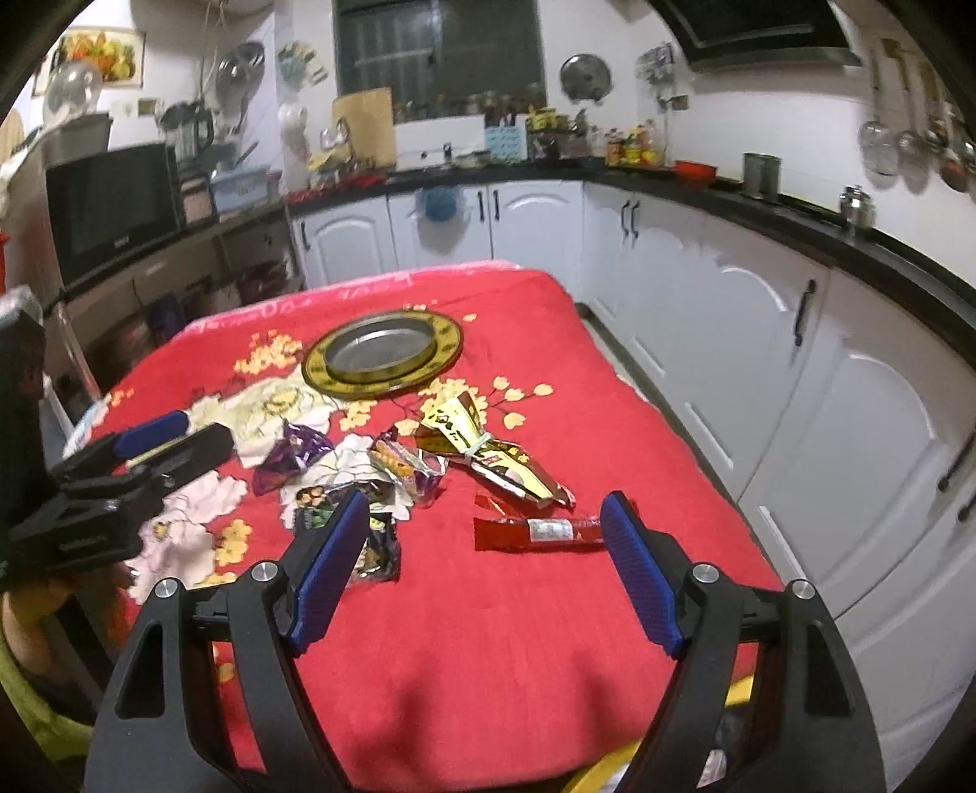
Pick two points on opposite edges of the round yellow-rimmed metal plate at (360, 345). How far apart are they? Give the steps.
Physical size ≈ 19.6 cm
Opposite edges: (303, 377), (462, 332)
Apparent size = √((462 − 303)² + (377 − 332)²) = 165 px
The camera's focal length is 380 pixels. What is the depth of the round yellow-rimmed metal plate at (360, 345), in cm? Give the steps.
Distance = focal length × physical size ÷ apparent size = 380 × 19.6 ÷ 165 = 45.1 cm
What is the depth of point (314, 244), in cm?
140.6
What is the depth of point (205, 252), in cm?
118.8
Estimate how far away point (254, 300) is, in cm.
113.7
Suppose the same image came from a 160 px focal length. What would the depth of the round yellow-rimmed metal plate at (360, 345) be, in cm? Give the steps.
Distance = focal length × physical size ÷ apparent size = 160 × 19.6 ÷ 165 = 19.0 cm
